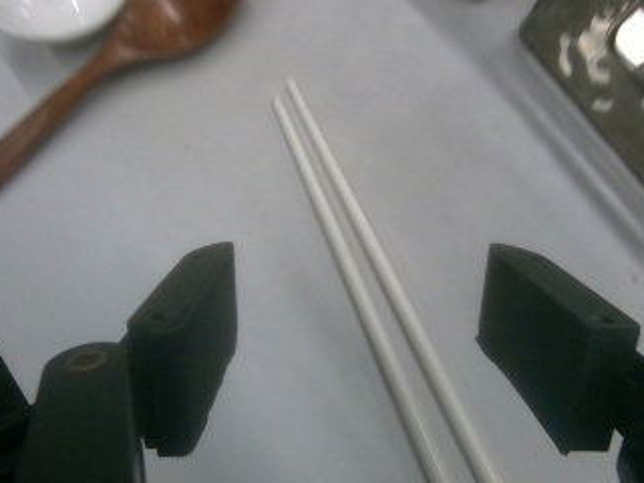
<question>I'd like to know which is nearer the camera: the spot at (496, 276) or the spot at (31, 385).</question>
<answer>The spot at (496, 276)</answer>
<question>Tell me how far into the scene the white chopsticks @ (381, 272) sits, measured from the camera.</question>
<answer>7.0 inches</answer>
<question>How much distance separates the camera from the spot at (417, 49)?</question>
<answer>8.1 inches</answer>
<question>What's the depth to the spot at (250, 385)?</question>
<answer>6.5 inches</answer>
